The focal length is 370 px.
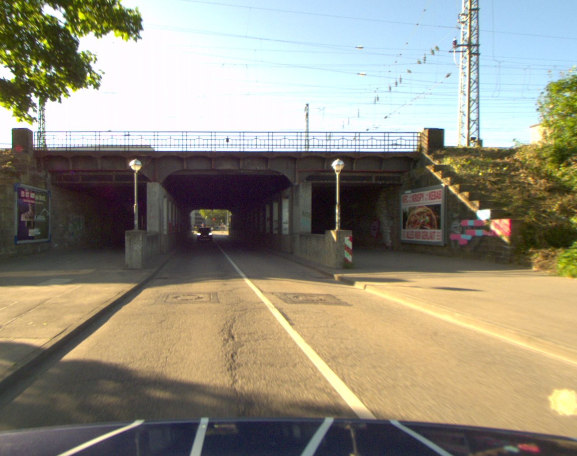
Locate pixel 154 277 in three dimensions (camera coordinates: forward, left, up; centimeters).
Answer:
(1219, 474, -172)

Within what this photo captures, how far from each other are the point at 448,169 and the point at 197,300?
1583 cm

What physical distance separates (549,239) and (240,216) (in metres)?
38.2

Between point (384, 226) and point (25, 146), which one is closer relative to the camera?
point (25, 146)

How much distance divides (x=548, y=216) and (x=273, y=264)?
1087 centimetres

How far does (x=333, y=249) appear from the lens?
1464 cm

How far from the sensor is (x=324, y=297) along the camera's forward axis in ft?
31.3

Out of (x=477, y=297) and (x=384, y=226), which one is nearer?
(x=477, y=297)

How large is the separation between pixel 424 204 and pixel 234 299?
14.7m

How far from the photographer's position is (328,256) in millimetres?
14897

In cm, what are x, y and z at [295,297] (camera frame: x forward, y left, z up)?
(924, -6, -171)

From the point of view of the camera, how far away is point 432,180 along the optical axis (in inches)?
800

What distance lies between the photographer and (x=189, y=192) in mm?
29926

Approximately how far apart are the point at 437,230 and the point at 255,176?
30.9 ft

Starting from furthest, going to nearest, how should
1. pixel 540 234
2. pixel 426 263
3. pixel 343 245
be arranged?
pixel 426 263 → pixel 540 234 → pixel 343 245

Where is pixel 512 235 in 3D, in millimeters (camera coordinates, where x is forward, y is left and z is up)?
(15792, -7860, -306)

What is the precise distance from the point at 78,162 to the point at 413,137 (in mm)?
18526

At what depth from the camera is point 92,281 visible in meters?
9.93

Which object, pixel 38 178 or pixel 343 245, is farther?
pixel 38 178

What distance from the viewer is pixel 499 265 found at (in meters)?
16.3

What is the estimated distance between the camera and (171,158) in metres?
19.7

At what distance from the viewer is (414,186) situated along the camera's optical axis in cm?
2192

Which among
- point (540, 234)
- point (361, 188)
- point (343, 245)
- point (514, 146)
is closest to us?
point (343, 245)
